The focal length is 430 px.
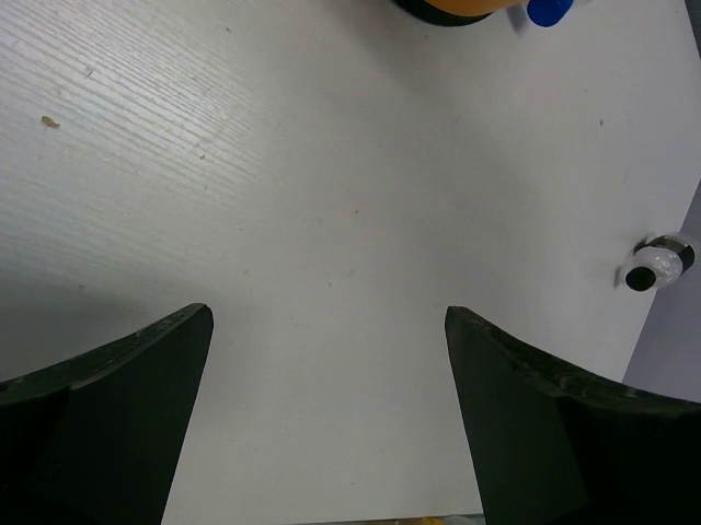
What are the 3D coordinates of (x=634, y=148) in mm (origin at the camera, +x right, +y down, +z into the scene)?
(379, -154, 551)

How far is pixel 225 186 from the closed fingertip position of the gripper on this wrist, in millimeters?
131

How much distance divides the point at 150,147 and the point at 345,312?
0.172 metres

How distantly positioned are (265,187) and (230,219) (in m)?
0.029

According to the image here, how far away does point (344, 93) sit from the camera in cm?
27.9

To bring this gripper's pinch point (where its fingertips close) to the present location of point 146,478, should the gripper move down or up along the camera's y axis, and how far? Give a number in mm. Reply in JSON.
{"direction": "down", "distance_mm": 35}

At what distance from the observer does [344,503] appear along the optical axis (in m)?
0.369

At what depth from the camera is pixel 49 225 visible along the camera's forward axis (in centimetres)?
20.1

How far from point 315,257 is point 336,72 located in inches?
4.73

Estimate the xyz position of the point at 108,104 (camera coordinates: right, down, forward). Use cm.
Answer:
(-11.2, -7.8, 20.4)

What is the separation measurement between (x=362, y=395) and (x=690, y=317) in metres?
0.697

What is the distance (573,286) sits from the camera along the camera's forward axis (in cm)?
53.1

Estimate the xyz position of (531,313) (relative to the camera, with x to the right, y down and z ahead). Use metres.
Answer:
(0.215, 0.053, 0.485)

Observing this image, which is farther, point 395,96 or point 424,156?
point 424,156

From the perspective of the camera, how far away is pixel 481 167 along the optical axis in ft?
1.233

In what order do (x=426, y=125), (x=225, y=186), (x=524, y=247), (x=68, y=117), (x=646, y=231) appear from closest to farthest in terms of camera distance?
(x=68, y=117) < (x=225, y=186) < (x=426, y=125) < (x=524, y=247) < (x=646, y=231)

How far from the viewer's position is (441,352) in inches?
15.81

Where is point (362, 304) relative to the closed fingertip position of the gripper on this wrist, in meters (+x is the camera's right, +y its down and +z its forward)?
(0.020, 0.012, 0.180)

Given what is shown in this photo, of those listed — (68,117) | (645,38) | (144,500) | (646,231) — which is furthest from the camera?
(646,231)

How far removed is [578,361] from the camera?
594 mm

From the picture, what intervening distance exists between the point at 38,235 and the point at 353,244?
18.7 cm

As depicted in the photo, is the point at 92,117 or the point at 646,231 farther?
the point at 646,231

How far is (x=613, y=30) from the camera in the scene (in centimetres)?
45.8

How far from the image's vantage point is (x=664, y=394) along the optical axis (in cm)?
72.2

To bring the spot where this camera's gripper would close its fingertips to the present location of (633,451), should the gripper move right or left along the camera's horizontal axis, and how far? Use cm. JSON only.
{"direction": "right", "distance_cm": 4.2}

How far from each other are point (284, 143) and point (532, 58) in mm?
267

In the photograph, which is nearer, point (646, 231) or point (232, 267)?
point (232, 267)
